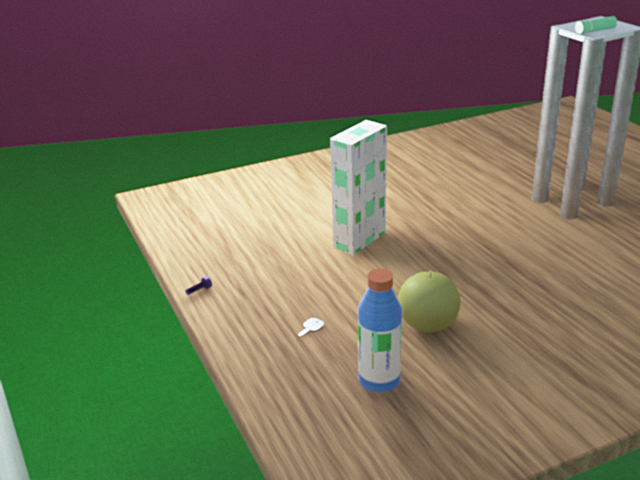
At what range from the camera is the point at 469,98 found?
3895 millimetres

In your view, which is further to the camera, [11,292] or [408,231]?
[11,292]

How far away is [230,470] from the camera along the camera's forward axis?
1.90 metres

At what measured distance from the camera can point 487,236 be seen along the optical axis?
1.31 m

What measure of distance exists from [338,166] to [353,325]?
0.25 metres

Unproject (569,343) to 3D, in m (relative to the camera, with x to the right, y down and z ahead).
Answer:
(0.331, 0.137, 1.060)

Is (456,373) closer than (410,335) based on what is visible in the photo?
Yes

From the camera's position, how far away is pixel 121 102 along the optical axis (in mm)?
3638

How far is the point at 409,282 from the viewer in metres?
1.07

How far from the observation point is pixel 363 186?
1236mm

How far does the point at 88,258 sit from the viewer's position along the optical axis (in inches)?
109.06

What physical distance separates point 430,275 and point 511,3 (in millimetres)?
2962

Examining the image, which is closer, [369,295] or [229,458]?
[369,295]

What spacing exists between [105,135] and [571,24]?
2803mm

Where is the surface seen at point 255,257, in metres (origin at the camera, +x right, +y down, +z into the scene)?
(-0.103, 0.028, 1.276)

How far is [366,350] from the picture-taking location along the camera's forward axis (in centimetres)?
96.2

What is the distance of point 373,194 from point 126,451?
1070mm
